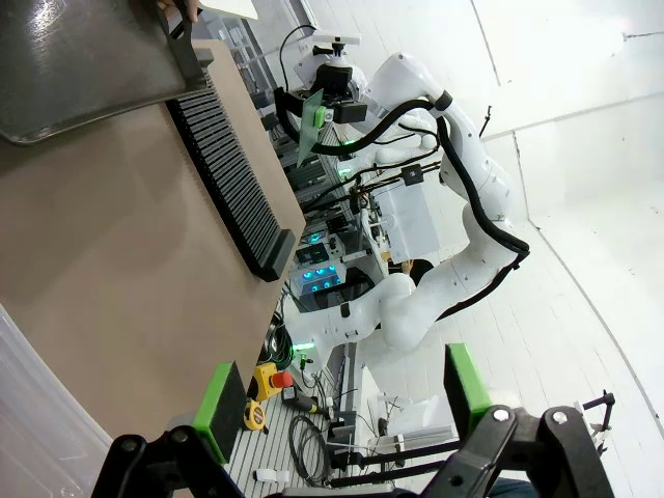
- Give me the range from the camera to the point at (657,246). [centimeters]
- 311.6 centimeters
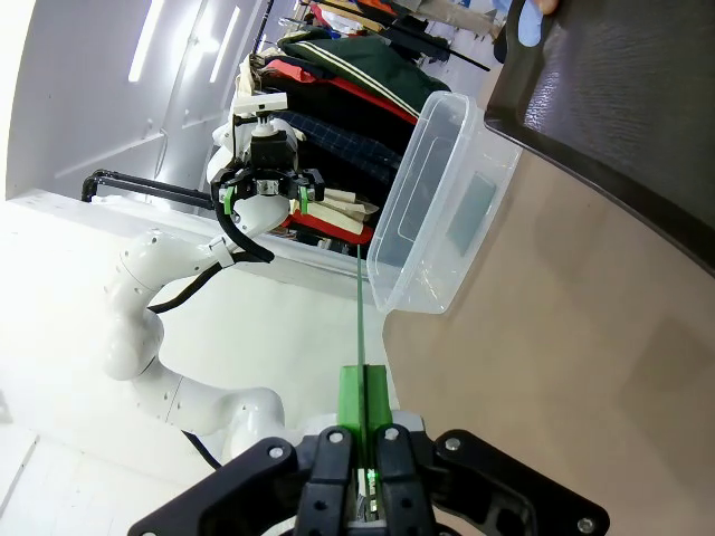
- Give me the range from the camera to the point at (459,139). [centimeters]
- 45.9 centimeters
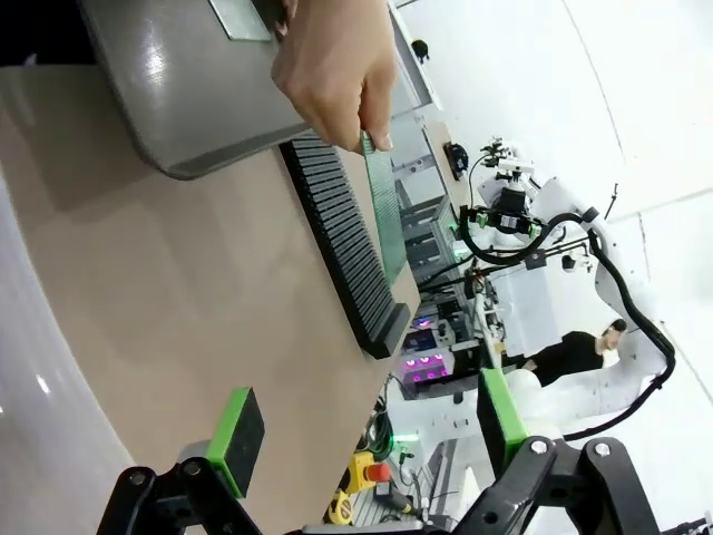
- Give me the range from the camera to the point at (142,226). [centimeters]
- 34.2 centimeters
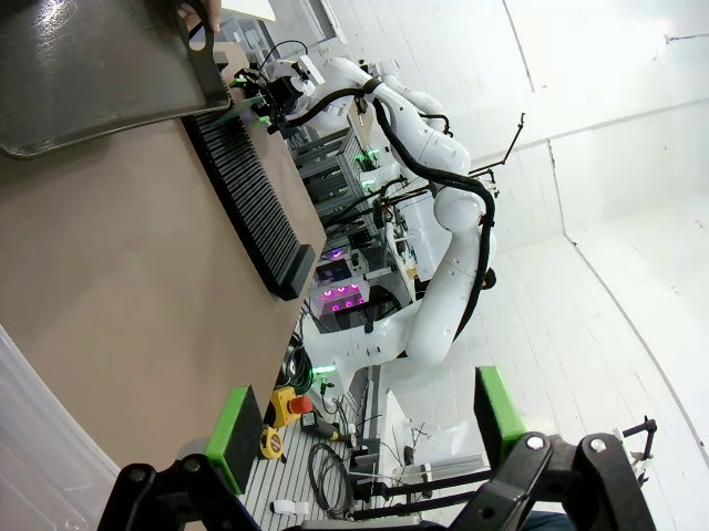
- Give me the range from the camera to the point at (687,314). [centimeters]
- 279.9 centimeters
